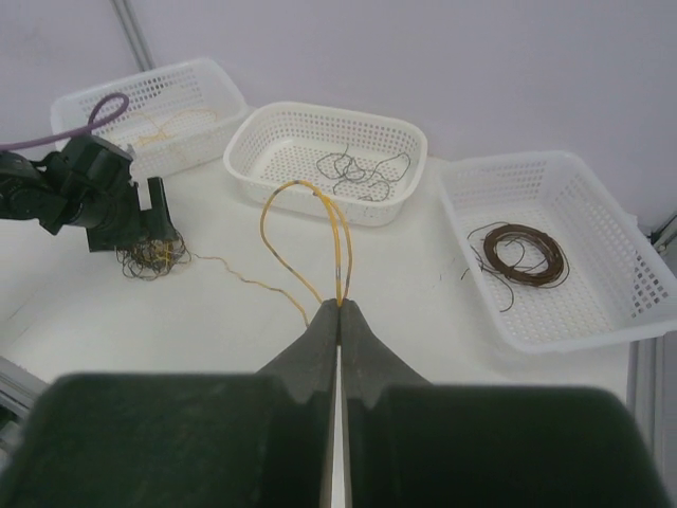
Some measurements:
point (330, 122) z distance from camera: 0.85 meters
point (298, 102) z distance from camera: 0.84 meters
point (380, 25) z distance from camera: 0.71 meters
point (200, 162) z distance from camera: 0.85 meters
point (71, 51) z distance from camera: 0.87 meters
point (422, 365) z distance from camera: 0.59 meters
